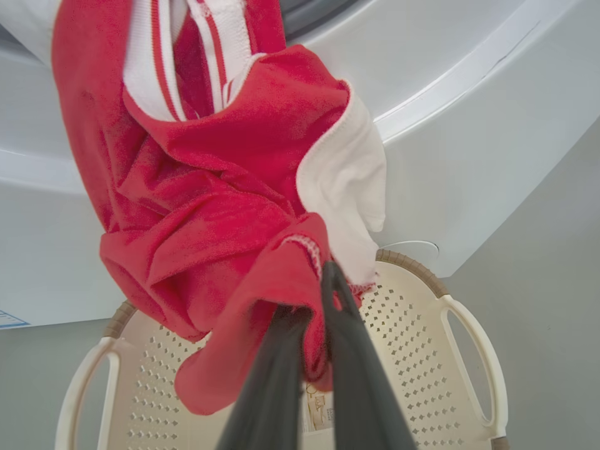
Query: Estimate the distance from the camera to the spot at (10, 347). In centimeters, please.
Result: 35.7
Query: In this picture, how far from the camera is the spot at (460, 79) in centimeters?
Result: 18.0
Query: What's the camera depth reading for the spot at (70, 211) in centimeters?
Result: 22.7
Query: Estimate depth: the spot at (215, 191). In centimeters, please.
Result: 13.3
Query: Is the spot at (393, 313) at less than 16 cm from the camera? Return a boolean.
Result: false
